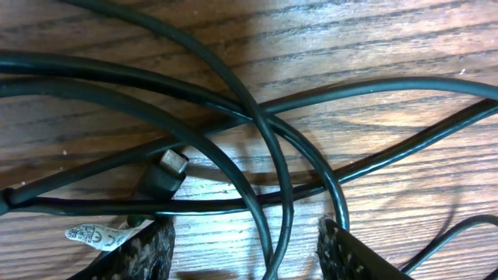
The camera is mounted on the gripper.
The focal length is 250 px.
- required lateral move for the white tag at [101, 236]: Left
